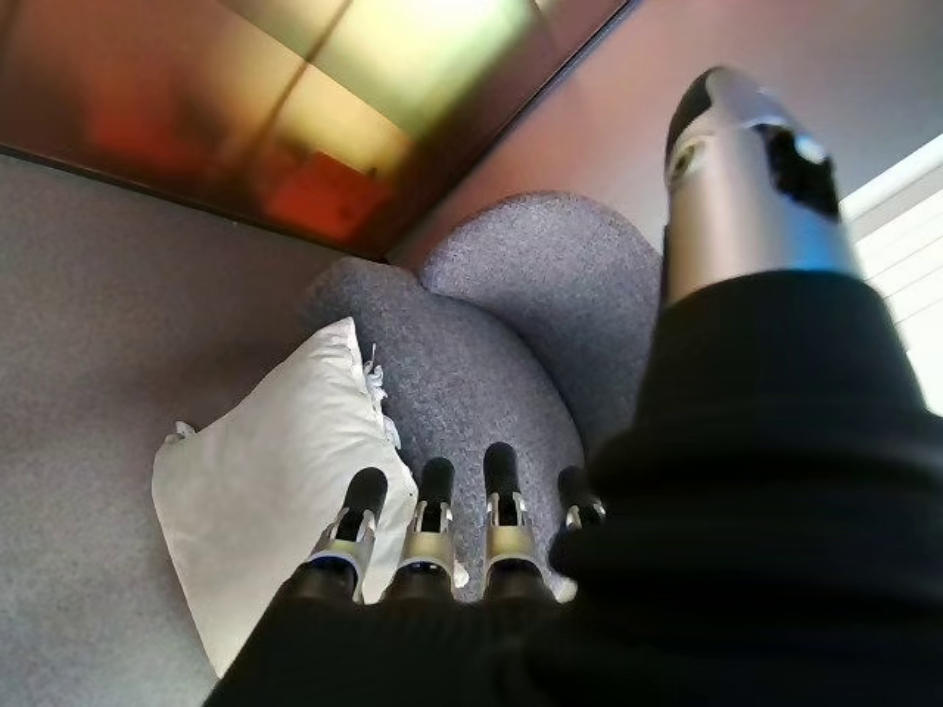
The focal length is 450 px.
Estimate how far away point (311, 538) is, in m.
0.556
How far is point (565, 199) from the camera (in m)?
0.973
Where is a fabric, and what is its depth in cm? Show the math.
Location: (246, 489)
Endpoints: (166, 540), (395, 453)
Span in pixels = √((395 − 166)² + (540 − 453)²) = 245 px
True span ≈ 34.3 cm
Distance from the camera = focal length × true span / span in pixels = 450 × 34.3 / 245 = 63.0 cm
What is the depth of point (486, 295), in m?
1.028
